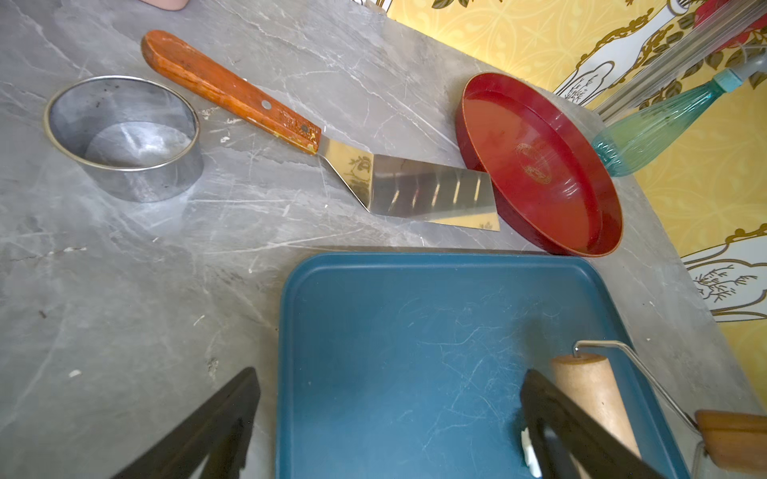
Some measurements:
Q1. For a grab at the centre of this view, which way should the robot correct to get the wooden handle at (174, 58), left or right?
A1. Left.

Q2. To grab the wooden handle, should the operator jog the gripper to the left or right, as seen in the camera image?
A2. Left.

